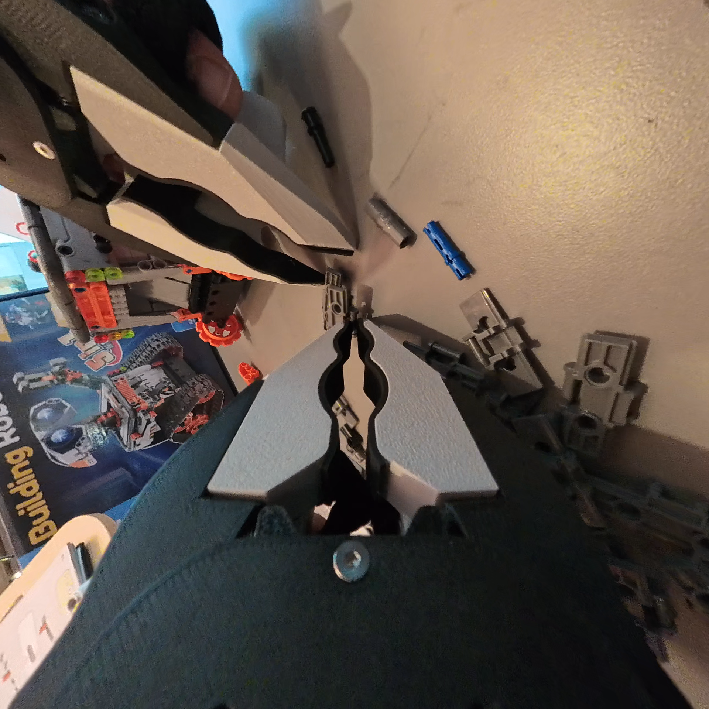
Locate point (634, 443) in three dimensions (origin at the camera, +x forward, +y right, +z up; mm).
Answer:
(87, 82, -26)

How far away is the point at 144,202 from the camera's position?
12.5 cm

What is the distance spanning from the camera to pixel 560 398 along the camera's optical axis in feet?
0.323

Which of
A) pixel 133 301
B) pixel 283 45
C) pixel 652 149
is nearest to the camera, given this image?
pixel 652 149

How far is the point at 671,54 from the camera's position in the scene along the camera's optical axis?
61 millimetres

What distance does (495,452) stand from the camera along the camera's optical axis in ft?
0.236

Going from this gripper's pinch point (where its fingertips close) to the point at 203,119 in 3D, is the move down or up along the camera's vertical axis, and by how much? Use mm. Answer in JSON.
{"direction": "up", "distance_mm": 57}

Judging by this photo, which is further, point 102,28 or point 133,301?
point 133,301

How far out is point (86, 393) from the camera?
32.1cm

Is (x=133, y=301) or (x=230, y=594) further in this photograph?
(x=133, y=301)

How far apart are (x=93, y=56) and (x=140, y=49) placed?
0.012 m

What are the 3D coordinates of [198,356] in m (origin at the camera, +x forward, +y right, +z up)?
(0.382, -0.200, -0.003)

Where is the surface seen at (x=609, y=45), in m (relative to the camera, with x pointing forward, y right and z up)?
(0.066, 0.057, 0.069)

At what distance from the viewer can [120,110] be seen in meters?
0.091

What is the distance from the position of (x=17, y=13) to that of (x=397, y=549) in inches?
5.94

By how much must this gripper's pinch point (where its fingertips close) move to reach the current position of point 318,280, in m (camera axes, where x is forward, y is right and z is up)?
(0.012, -0.020, 0.025)

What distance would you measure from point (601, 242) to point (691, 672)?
0.142 m

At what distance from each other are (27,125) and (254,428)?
0.409 ft

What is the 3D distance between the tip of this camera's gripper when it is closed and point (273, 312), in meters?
0.108

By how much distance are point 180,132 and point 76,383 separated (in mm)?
348

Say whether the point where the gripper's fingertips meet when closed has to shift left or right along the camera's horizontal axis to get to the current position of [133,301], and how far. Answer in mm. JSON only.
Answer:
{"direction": "left", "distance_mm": 165}

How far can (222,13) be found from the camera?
0.160 metres

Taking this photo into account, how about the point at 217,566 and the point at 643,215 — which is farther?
the point at 643,215

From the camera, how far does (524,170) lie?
0.280ft

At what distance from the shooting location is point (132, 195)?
124 millimetres

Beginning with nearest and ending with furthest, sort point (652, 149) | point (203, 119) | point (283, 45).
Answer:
point (652, 149) → point (203, 119) → point (283, 45)

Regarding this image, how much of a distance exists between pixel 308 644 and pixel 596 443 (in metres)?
0.094
